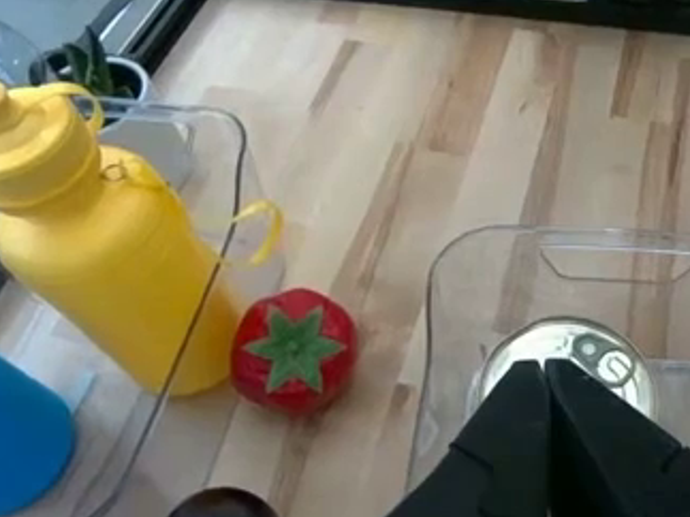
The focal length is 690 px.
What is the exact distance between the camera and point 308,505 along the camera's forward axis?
36.5 centimetres

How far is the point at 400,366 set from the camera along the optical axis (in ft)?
1.303

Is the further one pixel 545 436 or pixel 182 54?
pixel 182 54

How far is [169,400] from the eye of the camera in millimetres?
418

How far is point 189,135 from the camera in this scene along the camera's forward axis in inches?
16.01

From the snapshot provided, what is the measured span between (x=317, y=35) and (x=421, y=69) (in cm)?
10.0

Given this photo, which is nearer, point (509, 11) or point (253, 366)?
point (253, 366)

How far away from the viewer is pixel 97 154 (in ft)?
1.003

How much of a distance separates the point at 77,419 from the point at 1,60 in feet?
0.649

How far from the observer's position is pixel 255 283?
1.455ft

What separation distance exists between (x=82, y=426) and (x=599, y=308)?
0.302 m

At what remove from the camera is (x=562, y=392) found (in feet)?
0.289

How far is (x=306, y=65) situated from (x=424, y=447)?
328mm

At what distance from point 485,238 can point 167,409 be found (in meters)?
0.212

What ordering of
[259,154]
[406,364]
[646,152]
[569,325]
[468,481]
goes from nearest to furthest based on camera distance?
1. [468,481]
2. [569,325]
3. [406,364]
4. [646,152]
5. [259,154]

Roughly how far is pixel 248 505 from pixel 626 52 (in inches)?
16.16

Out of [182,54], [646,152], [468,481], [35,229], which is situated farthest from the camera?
[182,54]

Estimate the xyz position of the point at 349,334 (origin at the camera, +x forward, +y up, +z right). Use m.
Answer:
(0.365, -0.039, 0.004)

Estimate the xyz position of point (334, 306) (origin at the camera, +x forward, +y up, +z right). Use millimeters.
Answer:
(370, -25, -4)

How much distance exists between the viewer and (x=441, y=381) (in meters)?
0.386

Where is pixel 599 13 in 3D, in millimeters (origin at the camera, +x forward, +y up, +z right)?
(515, 192, 198)

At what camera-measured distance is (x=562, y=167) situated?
17.78 inches

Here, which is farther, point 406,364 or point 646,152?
point 646,152
